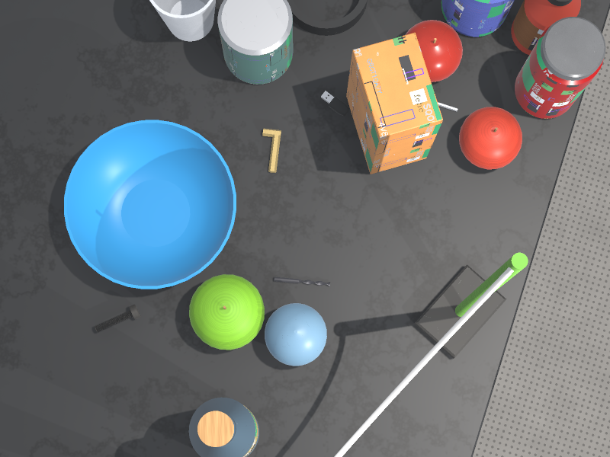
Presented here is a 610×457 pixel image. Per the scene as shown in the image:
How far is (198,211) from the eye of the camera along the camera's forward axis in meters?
1.338

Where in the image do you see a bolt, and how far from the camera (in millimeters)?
[119, 318], 1314 millimeters

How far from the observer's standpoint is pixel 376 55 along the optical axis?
3.953ft

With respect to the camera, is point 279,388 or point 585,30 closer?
point 585,30

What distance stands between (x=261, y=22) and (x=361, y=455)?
44.5cm

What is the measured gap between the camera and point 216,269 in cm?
133.4

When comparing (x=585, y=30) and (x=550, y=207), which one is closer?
(x=585, y=30)

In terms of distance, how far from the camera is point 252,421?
1.168 metres

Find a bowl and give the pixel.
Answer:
(149, 204)

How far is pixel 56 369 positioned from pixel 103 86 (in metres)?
0.302

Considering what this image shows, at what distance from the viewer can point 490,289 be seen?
100.5 centimetres

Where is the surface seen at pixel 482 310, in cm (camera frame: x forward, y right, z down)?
(131.3, 18.1, 8.4)

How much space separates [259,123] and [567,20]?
0.339 metres

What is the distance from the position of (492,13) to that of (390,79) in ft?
0.547

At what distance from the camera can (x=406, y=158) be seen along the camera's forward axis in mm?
1320

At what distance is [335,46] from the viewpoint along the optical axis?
1375 millimetres

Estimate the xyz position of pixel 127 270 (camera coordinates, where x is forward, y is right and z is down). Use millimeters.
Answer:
(1307, -180, 43)

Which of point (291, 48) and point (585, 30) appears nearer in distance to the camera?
point (585, 30)

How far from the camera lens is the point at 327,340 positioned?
4.337 ft
